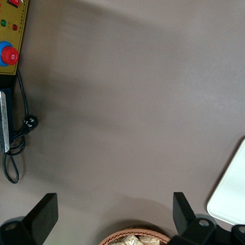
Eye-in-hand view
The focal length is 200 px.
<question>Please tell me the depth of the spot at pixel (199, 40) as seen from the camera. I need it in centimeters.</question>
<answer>~46.0 cm</answer>
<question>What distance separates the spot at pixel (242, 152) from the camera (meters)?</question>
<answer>~0.488 m</answer>
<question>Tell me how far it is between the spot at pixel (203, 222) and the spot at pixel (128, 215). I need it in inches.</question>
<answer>~20.6 in</answer>
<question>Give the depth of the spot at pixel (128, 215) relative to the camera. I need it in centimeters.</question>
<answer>~56.8 cm</answer>
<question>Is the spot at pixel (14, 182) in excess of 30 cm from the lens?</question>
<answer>yes</answer>
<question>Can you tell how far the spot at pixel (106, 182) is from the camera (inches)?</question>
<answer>~22.0 in</answer>
